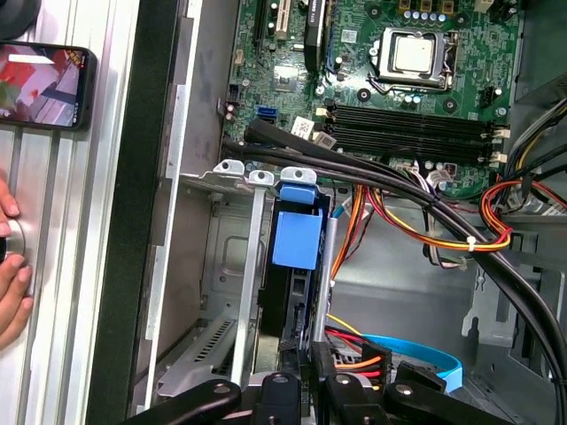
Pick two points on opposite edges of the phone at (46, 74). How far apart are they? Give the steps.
Physical size ≈ 7.9 cm
Edges: (42, 128), (49, 45)
Apparent size = √((49 - 42)² + (128 - 45)²) = 83 px
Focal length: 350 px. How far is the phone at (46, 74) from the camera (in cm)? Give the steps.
Depth = focal length · physical size / apparent size = 350 · 7.9 / 83 = 33.3 cm
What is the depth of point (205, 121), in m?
0.273
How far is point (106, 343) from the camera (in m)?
0.157
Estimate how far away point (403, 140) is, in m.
0.300
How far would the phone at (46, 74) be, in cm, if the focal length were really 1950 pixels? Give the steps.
Depth = focal length · physical size / apparent size = 1950 · 7.9 / 83 = 185.6 cm
